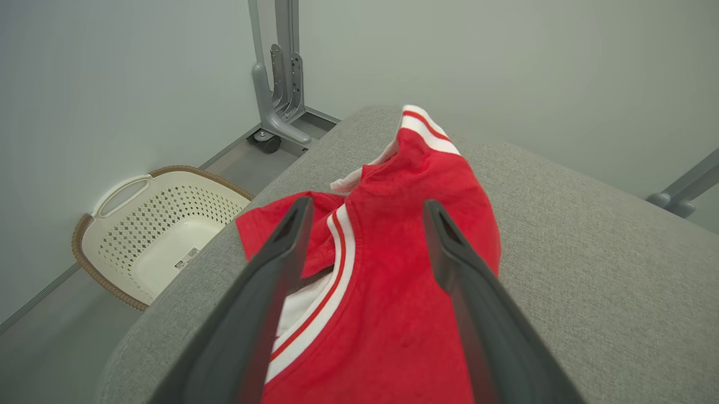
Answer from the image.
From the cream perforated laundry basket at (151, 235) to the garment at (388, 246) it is 56.6 cm.
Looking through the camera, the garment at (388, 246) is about 17.0 cm away.
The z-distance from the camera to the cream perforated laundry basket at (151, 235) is 53.4 cm.
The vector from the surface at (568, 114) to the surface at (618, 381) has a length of 50.7 cm.
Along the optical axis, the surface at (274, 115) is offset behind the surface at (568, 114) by 20.1 cm.
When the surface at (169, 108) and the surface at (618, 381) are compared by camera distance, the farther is the surface at (169, 108).
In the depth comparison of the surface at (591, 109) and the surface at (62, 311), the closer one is the surface at (62, 311).
